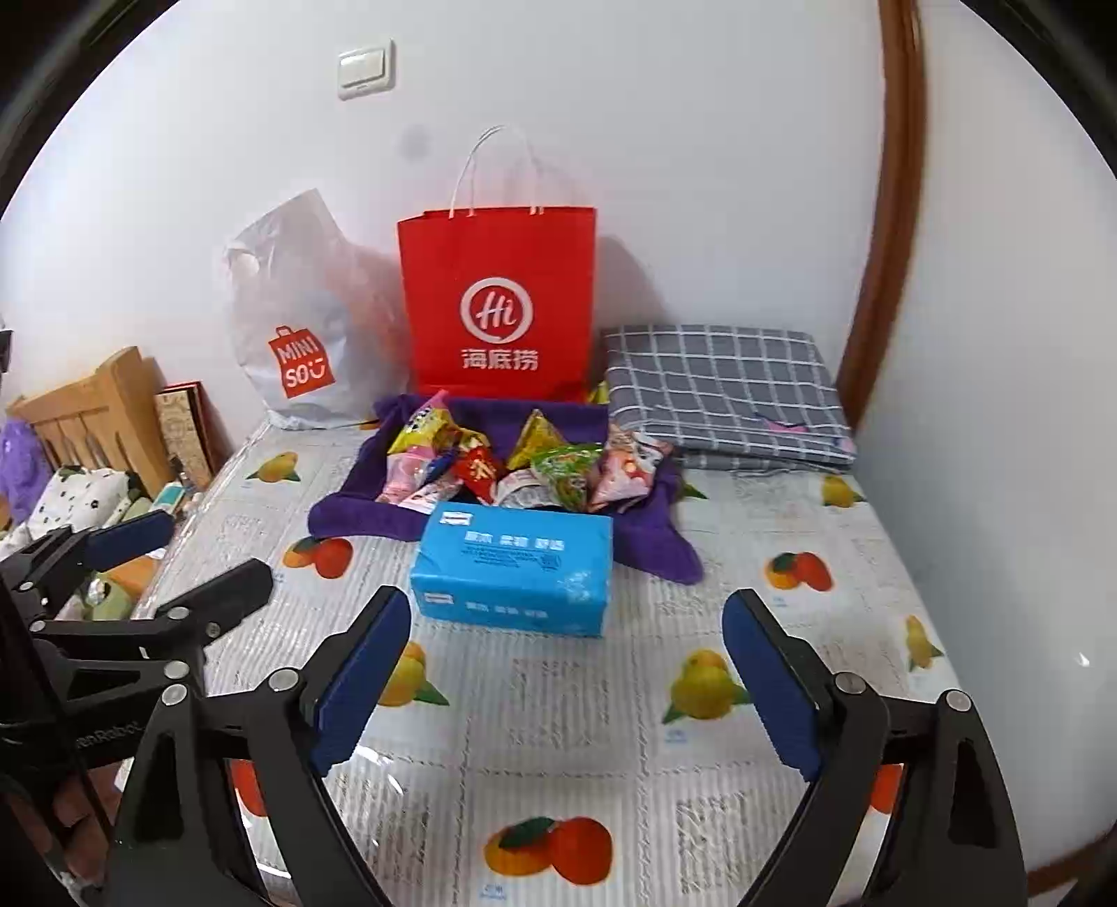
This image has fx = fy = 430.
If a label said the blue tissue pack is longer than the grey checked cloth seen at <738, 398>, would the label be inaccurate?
yes
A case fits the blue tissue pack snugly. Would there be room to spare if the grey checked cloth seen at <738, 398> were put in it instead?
no
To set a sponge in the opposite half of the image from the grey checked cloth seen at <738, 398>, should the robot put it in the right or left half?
left
